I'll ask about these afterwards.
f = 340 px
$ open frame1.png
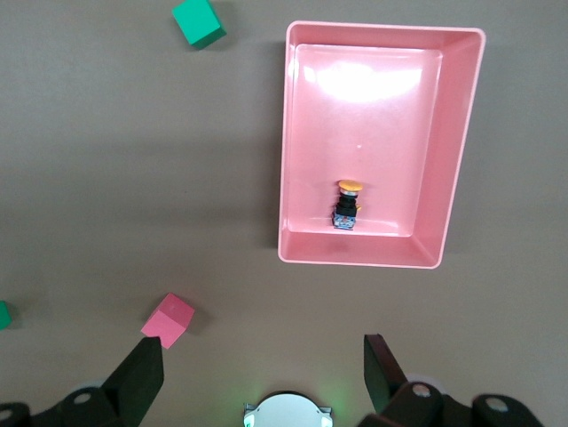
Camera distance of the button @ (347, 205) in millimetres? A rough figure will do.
557

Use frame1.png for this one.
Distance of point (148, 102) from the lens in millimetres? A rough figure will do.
541

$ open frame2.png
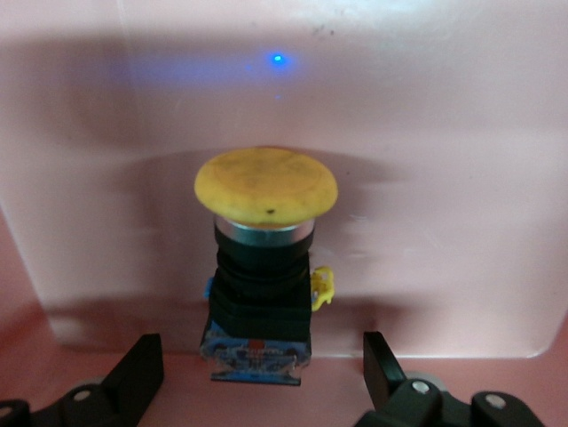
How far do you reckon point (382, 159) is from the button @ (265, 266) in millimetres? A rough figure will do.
52

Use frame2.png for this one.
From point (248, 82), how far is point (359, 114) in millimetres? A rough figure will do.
35

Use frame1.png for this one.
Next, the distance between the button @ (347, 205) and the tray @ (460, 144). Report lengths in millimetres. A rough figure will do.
186

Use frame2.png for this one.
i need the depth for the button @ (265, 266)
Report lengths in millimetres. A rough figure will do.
98

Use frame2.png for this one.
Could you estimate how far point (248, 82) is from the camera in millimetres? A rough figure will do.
103

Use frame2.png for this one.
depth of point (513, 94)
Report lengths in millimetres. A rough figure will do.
102

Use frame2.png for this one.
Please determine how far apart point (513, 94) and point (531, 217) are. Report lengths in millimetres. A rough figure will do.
45

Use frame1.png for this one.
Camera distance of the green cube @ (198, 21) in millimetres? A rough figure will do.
460

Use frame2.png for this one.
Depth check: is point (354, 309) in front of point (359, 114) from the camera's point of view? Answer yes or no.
no

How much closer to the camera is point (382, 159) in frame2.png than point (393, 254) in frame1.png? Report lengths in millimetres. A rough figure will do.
429

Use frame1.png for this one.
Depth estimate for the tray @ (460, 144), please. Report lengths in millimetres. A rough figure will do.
456

